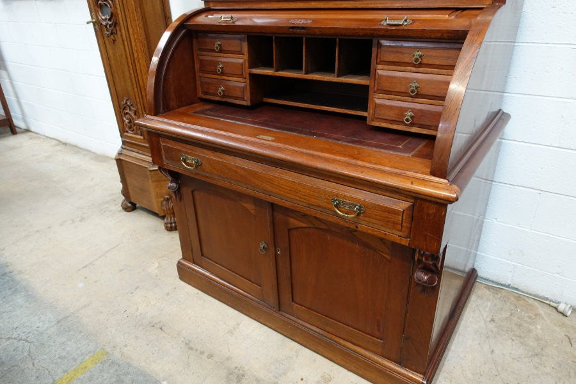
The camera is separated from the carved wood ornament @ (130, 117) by 3.03 m.
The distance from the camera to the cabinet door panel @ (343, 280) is 1.99 m.
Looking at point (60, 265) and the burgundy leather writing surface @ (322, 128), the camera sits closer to the burgundy leather writing surface @ (322, 128).
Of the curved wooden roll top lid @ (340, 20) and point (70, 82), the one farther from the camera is point (70, 82).
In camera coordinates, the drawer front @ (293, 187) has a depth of 1.85 m.
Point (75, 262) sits 2.84 m from the camera.
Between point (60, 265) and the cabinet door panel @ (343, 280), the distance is 1.62 m.
